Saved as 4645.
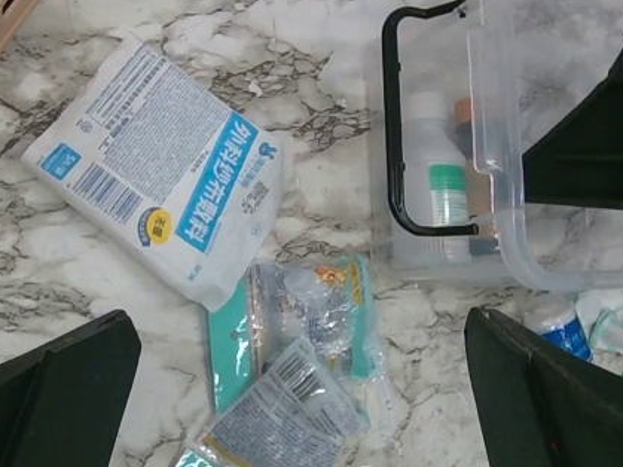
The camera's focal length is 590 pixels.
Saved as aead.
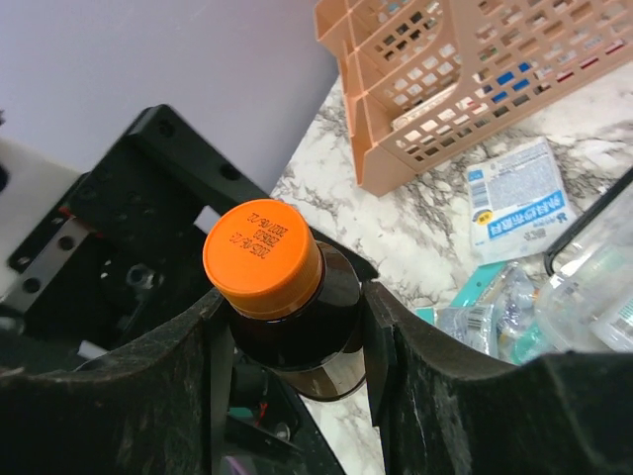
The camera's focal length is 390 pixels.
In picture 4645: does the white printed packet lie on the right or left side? Left
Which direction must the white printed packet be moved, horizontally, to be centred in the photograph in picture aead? Left
